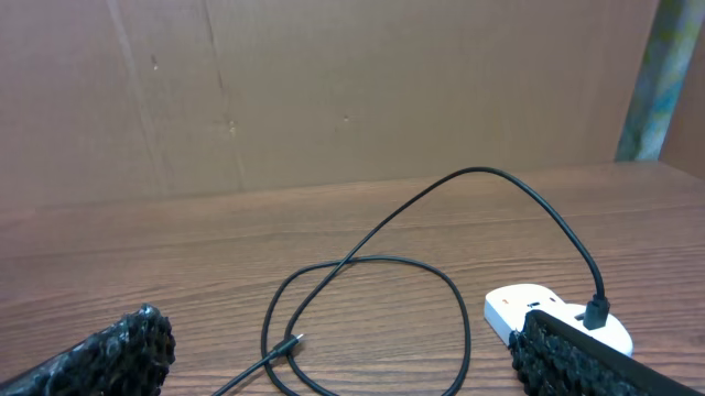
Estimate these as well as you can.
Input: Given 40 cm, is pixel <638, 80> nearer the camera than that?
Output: No.
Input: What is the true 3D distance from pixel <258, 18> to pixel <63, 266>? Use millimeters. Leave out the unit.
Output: 437
